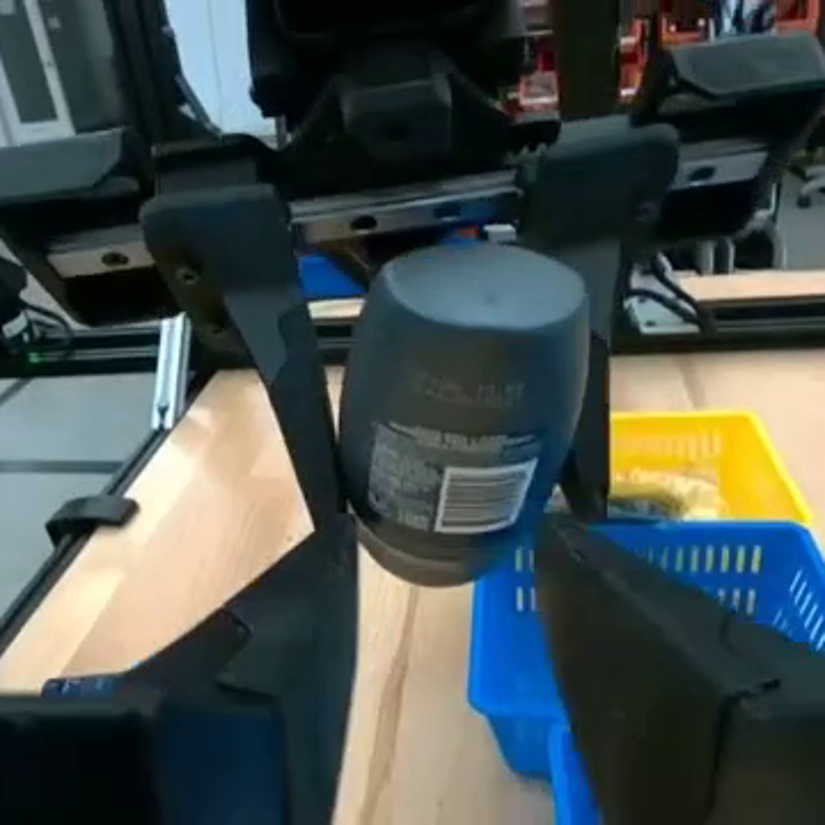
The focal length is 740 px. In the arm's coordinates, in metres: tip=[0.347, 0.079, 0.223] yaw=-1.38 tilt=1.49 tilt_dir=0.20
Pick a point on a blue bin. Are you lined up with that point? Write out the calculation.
Blue bin: pixel (748, 560)
Where the gripper would land if it went straight down: (444, 542)
Error right in the picture ≈ 0.147 m
Error up in the picture ≈ 0.198 m (measured parallel to the ground, though from here the point appears below the landing spot)
Picture right, in the arm's axes = (cos(yaw), sin(yaw)) = (cos(-1.38), sin(-1.38)) = (0.190, -0.982)
Picture up, in the arm's axes = (-sin(yaw), cos(yaw)) = (0.982, 0.190)
Move = error right * picture right + error up * picture up = 0.147 * (0.190, -0.982) + 0.198 * (0.982, 0.190) = (0.222, -0.107) m
Target = tip + move = (0.347, 0.079) + (0.222, -0.107) = (0.569, -0.028) m
Distance to move = sqrt(0.222^2 + (-0.107)^2) = 0.246 m
Lined up (within 0.02 m)? 0.246 >= 0.02, so no
